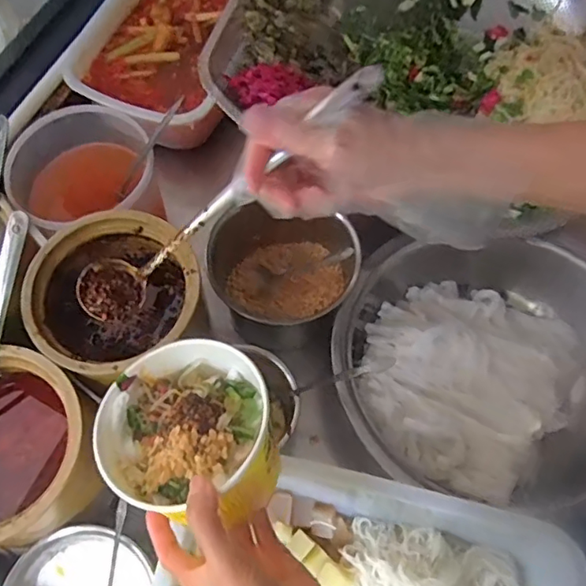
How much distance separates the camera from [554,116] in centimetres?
62.7

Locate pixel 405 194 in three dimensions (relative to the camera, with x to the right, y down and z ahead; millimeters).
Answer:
(74, -65, 384)

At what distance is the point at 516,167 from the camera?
380mm

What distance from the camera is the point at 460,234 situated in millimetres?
405

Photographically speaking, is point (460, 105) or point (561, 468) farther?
point (460, 105)

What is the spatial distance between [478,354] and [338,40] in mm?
432

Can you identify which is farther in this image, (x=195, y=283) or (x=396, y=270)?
(x=396, y=270)

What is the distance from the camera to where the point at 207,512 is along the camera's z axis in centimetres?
32.0

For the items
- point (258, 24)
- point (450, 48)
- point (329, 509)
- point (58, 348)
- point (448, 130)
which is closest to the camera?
point (448, 130)

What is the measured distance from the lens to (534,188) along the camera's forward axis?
0.393 m

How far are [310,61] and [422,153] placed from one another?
1.253ft

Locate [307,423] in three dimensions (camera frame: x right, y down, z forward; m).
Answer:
(0.016, 0.160, 0.670)

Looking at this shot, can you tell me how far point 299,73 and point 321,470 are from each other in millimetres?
441

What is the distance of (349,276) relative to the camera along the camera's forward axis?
62.2 centimetres

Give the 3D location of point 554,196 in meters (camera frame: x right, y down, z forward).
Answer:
(0.177, -0.065, 0.400)

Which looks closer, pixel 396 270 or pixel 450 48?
pixel 396 270

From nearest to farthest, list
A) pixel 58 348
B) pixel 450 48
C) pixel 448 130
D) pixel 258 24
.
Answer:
1. pixel 448 130
2. pixel 58 348
3. pixel 258 24
4. pixel 450 48

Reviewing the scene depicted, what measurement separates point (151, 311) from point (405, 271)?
0.298 metres

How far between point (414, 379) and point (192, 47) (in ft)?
1.779

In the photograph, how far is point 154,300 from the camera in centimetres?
57.1

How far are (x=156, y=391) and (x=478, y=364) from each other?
0.330 meters

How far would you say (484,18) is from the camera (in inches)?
29.31

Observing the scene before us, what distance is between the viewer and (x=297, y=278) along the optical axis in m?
0.672
